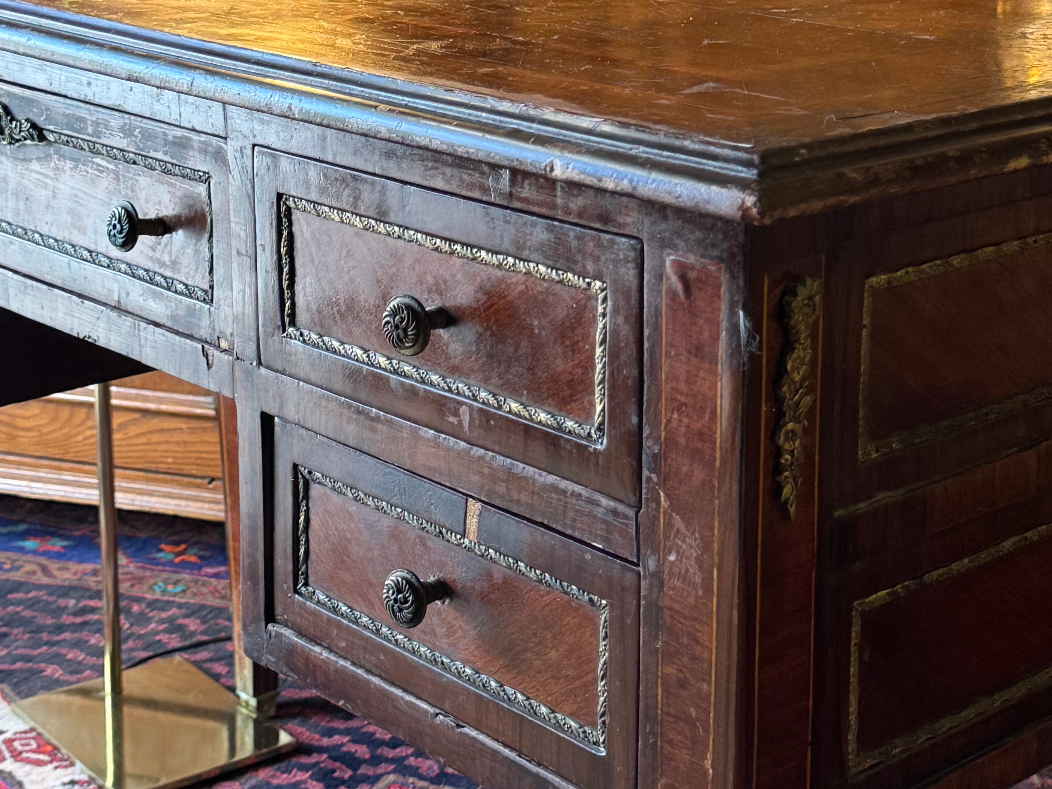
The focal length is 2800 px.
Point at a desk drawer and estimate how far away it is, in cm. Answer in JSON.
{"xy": [461, 606], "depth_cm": 180.9}
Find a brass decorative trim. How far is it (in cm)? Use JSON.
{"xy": [429, 372], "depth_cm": 178.9}
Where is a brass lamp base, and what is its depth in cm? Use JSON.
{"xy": [154, 729], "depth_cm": 282.3}
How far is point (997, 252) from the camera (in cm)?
171.2
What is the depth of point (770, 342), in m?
1.62
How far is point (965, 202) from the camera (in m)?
1.68
